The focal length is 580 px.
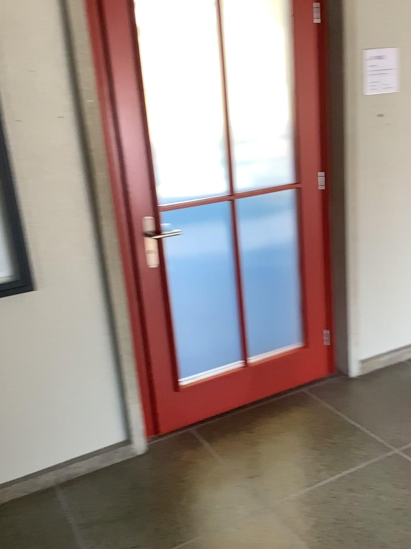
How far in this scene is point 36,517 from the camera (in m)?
2.33

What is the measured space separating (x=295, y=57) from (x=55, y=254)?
146cm

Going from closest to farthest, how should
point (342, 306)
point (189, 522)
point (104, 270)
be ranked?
point (189, 522), point (104, 270), point (342, 306)

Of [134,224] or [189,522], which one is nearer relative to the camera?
[189,522]

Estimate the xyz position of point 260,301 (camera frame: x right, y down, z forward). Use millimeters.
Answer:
(280, 136, 2973)

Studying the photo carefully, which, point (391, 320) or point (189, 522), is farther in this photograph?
point (391, 320)

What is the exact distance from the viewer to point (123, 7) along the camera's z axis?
7.67 feet

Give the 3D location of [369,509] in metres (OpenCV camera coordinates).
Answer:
(0.62, 0.89, 2.19)

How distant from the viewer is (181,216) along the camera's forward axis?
8.66ft

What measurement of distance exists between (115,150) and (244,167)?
66 centimetres

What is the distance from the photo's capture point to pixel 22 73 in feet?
7.11

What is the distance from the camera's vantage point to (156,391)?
2.79m

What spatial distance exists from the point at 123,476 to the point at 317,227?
5.06ft

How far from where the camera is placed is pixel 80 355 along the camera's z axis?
2536 mm

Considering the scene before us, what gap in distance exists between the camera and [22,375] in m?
2.43

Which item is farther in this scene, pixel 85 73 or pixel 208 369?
pixel 208 369

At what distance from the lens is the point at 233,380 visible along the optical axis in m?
2.97

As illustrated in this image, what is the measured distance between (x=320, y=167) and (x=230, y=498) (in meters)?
1.63

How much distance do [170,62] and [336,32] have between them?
2.82 feet

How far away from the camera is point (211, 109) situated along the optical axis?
2.61 metres

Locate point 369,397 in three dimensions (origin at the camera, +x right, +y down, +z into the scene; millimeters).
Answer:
(856, 638, 3020)

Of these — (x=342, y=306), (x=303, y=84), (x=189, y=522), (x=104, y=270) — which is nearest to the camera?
(x=189, y=522)

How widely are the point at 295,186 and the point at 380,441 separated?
1287 millimetres
